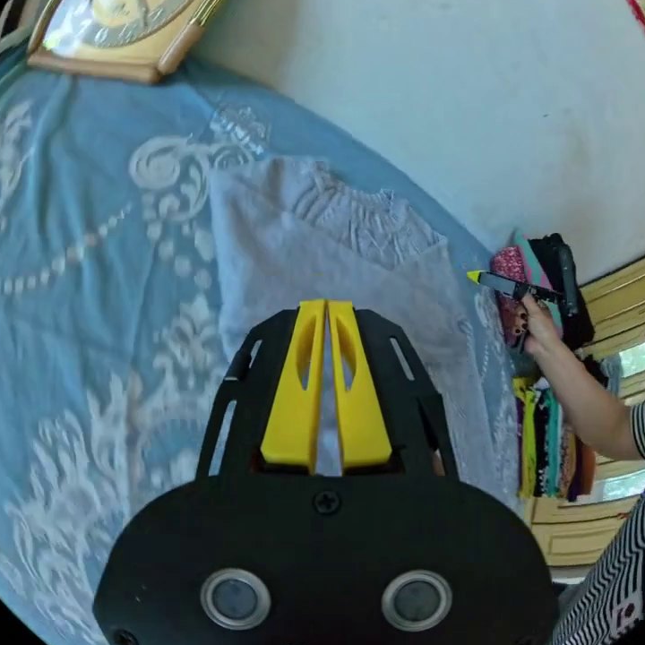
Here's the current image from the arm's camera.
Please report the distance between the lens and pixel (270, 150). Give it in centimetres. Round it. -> The depth is 37 centimetres.
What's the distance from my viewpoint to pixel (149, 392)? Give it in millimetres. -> Estimated at 202 millimetres.
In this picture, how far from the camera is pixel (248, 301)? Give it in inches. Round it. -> Pixel (248, 301) sits about 10 inches away.
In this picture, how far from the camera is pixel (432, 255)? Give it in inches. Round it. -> 21 inches from the camera.
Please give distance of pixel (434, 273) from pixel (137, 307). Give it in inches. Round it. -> Roughly 21 inches.
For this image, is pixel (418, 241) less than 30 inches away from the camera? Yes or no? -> Yes.
